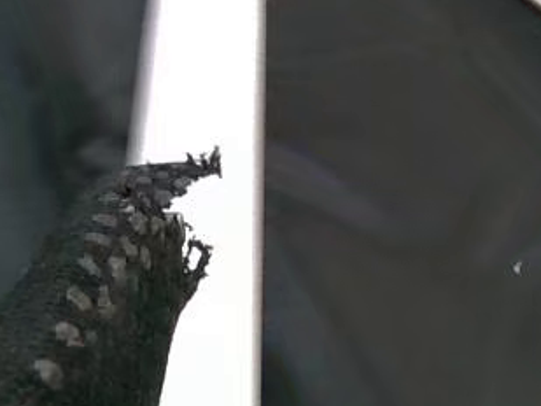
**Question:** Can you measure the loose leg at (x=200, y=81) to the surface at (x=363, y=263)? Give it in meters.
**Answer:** Roughly 0.075 meters in a straight line.

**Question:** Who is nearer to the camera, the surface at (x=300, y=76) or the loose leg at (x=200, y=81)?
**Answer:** The loose leg at (x=200, y=81) is nearer.

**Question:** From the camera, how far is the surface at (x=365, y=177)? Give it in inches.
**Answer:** Close to 9.6 inches.

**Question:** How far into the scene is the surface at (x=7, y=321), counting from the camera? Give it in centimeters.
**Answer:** It's roughly 6.8 centimeters from the lens.

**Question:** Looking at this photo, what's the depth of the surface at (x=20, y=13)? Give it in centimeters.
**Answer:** The surface at (x=20, y=13) sits about 28.2 centimeters away.

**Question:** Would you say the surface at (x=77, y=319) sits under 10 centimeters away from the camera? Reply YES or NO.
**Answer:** YES

